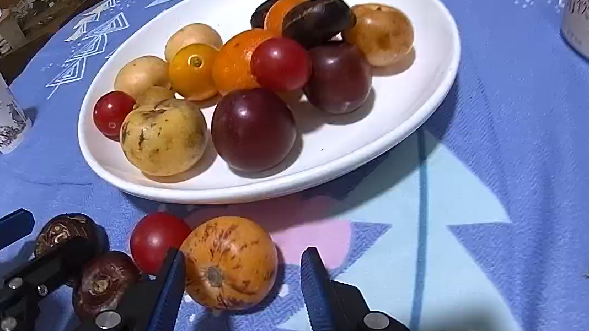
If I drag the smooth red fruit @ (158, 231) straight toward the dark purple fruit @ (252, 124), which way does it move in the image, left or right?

Right

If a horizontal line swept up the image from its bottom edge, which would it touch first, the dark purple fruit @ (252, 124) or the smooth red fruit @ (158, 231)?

The smooth red fruit

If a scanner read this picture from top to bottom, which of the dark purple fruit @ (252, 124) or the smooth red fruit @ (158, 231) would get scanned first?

The dark purple fruit

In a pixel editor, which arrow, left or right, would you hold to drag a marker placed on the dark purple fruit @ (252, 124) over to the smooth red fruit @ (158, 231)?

Left

